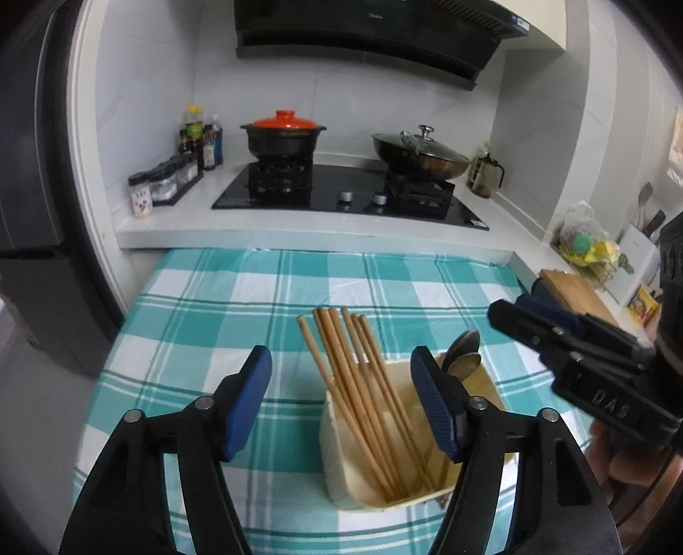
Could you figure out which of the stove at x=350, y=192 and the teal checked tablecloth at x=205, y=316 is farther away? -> The stove.
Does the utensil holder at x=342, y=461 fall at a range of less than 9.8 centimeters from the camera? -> No.
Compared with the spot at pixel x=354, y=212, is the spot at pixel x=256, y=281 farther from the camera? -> No.
